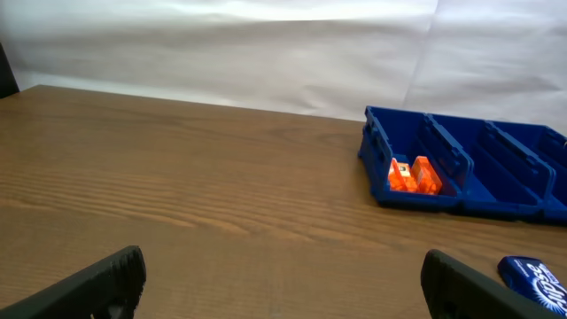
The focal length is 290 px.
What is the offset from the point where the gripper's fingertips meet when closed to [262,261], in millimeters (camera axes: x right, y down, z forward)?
(-15, 67, 194)

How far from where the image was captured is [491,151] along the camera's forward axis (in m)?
0.43

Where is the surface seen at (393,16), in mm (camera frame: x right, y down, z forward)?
(199, -245, 486)

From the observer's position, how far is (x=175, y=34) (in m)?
0.53

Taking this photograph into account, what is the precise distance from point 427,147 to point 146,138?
1.449ft

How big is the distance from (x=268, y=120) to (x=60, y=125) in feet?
1.19

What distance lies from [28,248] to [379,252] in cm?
35.7

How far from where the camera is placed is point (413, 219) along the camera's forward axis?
363 millimetres

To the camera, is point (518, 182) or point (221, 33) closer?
point (518, 182)

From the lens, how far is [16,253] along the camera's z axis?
27.3 cm

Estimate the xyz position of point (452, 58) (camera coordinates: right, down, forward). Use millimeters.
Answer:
(319, -184, 518)

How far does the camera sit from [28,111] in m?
0.52

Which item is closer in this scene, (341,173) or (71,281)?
(71,281)

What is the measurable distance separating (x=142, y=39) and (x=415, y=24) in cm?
49.9

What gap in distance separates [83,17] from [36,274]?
0.49 metres

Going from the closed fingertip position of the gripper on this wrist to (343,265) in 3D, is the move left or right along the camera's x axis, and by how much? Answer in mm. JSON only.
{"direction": "right", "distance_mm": 68}

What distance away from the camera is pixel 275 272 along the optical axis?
0.28m

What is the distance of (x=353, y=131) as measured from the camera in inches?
22.27

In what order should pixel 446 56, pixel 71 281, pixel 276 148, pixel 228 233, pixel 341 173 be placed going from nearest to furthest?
pixel 71 281 → pixel 228 233 → pixel 341 173 → pixel 276 148 → pixel 446 56

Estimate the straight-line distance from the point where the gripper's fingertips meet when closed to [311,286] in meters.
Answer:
0.20

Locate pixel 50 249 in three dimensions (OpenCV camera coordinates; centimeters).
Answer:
(-22.3, 8.8, 28.0)

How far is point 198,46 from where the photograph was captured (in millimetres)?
542

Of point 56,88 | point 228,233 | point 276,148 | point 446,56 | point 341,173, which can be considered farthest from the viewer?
point 56,88

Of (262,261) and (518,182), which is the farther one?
(518,182)

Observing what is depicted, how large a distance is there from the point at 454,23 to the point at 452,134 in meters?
0.19

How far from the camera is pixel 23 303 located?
0.208 ft

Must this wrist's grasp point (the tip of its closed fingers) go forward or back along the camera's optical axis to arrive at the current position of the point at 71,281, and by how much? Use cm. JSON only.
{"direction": "back", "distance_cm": 2.4}
